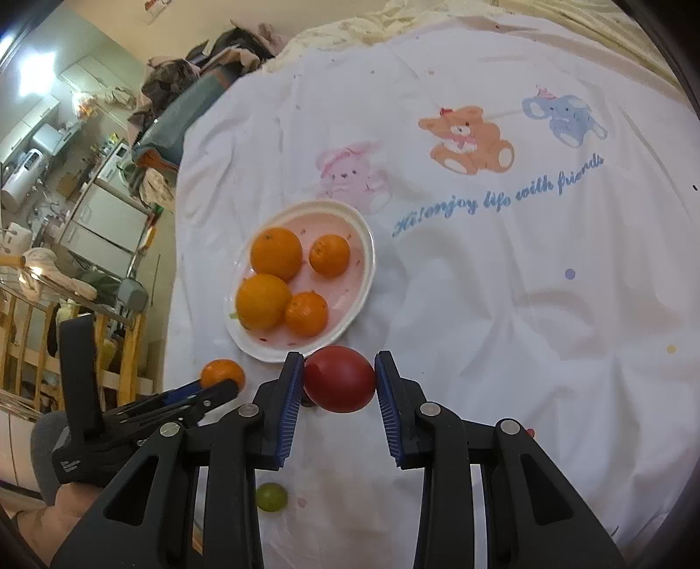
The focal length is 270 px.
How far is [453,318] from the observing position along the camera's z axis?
8.20 inches

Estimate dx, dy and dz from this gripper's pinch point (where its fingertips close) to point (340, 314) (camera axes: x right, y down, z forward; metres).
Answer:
(0.000, -0.014, 0.134)

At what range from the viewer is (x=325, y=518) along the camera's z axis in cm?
17.3

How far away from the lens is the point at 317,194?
1.132 ft

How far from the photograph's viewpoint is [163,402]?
19.7cm

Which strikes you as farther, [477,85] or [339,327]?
[477,85]

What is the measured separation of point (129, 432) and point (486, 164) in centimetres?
39.1

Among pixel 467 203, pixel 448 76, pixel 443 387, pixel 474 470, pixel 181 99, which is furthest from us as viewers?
pixel 181 99

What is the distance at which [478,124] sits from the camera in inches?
10.22

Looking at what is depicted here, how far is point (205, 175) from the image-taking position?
46.3cm

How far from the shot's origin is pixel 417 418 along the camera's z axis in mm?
72

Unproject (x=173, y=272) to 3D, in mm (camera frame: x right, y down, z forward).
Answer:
(-1049, -121, 1479)

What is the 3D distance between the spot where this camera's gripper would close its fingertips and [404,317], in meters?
0.119

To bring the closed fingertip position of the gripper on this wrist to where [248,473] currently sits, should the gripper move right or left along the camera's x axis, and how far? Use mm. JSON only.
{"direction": "left", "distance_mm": 24}

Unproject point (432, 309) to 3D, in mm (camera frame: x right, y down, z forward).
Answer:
(79, 15, 221)

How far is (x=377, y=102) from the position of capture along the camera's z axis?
0.363m

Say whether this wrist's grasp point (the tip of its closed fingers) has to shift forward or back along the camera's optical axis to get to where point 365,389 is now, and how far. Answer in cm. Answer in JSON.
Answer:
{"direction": "back", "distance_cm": 2.4}

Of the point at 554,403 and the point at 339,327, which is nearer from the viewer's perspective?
the point at 554,403

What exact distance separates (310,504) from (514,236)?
0.308m

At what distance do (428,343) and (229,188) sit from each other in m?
0.423

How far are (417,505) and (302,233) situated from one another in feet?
1.040

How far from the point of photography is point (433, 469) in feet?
0.171

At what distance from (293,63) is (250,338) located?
744mm

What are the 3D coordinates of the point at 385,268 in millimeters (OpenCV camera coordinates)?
(45, -23, 262)

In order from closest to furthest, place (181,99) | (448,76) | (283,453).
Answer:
(283,453), (448,76), (181,99)

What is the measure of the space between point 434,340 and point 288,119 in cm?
42.8
